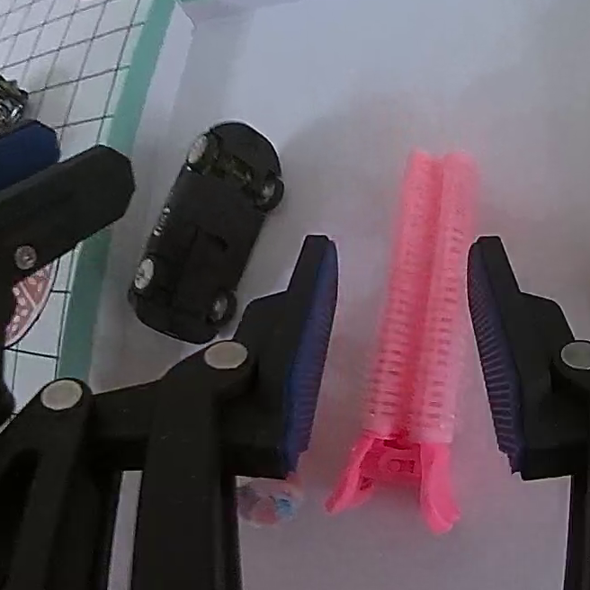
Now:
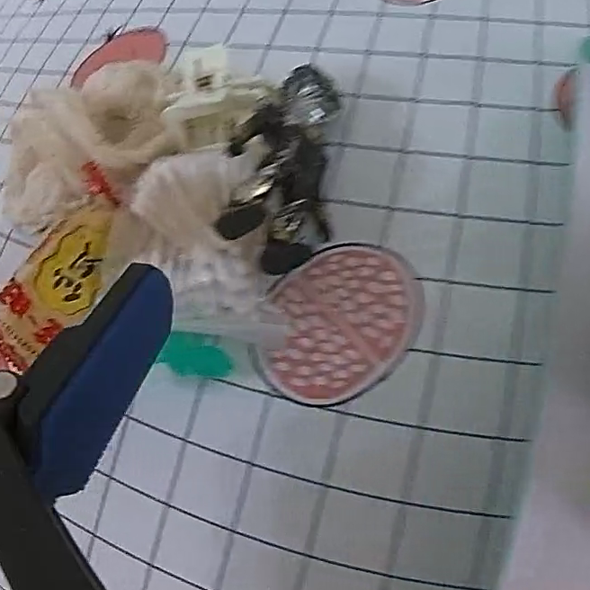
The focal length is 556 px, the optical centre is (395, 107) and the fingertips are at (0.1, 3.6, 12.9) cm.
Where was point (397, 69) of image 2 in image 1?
[73, 57]
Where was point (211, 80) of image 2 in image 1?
out of view
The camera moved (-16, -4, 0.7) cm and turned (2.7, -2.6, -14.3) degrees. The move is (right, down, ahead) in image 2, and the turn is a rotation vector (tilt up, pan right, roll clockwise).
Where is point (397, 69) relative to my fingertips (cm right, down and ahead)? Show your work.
Same point in image 1: (73, 57)
Lens distortion: too large to triangulate
Depth ≈ 28.0 cm
Right of the camera = (x - centre x) · depth / focal length = (397 - 395) · 28.0 / 556 = 0.1 cm
Down from the camera = (y - centre y) · depth / focal length = (69 - 107) · 28.0 / 556 = -1.9 cm
From the fingertips = (right, down, depth) - fingertips = (0.1, -1.9, 28.0) - (0.1, 3.6, 12.9) = (0.0, -5.5, 15.1) cm
Between the fingers? no
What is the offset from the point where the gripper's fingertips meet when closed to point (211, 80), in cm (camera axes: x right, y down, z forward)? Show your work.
Same point in image 1: out of view, so can't triangulate
Depth ≈ 23.3 cm
Right of the camera ≈ -8.0 cm
Down from the camera ≈ -1.2 cm
From the fingertips = (right, down, depth) - fingertips = (-8.0, -1.2, 23.3) - (0.1, 3.6, 12.9) = (-8.1, -4.8, 10.4) cm
Between the fingers? no
